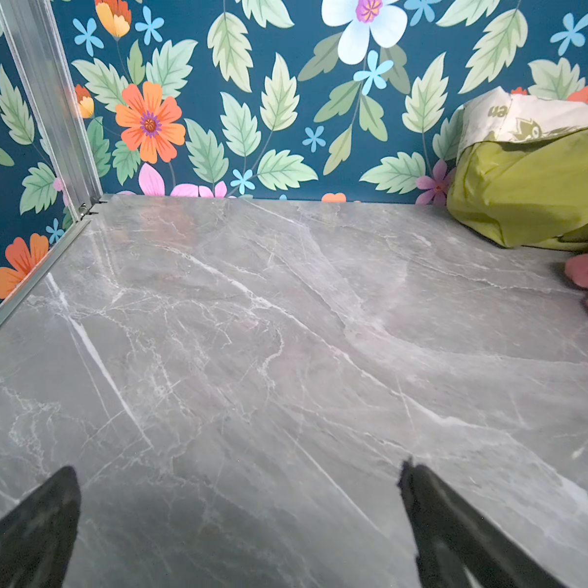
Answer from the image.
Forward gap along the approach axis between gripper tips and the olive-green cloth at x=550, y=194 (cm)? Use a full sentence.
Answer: Along where the gripper points, the separation between its tips and the olive-green cloth is 21.0 cm.
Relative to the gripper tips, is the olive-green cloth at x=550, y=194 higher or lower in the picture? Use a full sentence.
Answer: In the picture, the olive-green cloth at x=550, y=194 appears higher than the gripper tips.
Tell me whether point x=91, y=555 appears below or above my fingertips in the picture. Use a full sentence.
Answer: Point x=91, y=555 appears below the fingertips in the picture.
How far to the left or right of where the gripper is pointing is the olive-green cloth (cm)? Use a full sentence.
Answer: To line the gripper up with the olive-green cloth, it needs to move 25.1 cm right.
